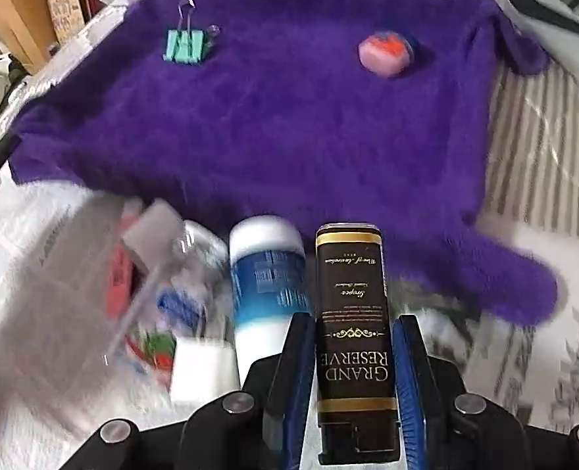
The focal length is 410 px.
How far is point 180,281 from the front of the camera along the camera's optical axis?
184 mm

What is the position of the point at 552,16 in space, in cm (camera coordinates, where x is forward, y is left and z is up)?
(20.6, -17.6, 15.3)

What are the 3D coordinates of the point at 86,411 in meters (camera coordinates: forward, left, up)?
(0.187, 0.114, -0.095)

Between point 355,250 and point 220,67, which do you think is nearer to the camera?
point 355,250

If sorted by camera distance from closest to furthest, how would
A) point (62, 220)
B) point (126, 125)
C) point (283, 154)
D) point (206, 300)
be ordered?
1. point (206, 300)
2. point (283, 154)
3. point (62, 220)
4. point (126, 125)

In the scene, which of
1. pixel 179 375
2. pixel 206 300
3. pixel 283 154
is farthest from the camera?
pixel 283 154

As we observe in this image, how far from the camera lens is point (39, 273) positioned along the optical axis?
24.6cm

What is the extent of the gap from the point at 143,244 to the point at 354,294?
0.418 ft

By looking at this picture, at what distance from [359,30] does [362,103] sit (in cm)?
8.5

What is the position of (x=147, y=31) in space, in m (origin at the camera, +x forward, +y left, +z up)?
(0.346, 0.147, 0.196)

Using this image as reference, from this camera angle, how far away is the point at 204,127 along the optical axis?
0.27m

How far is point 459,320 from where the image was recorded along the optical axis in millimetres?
174

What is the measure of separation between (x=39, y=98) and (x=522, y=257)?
36.6cm

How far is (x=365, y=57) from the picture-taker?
0.26 metres

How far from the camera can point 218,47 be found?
0.32 m

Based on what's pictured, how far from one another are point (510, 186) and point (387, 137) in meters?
0.08

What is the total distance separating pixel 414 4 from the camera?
0.849ft

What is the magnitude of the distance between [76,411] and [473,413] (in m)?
0.20

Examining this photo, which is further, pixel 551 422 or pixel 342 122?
pixel 342 122

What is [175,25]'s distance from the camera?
0.35 m

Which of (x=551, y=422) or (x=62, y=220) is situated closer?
(x=551, y=422)

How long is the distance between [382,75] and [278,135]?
0.278 ft

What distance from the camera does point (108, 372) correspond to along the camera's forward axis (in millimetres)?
199
